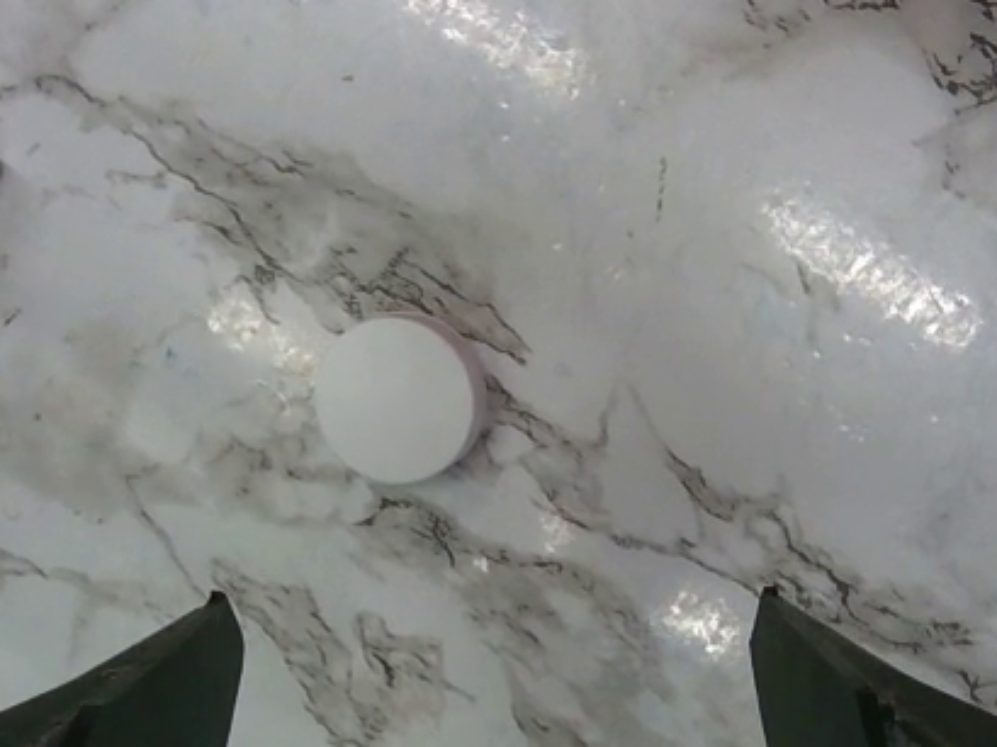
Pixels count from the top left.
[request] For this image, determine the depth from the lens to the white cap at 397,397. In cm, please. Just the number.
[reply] 22.0
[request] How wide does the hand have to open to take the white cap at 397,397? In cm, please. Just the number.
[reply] 4.1
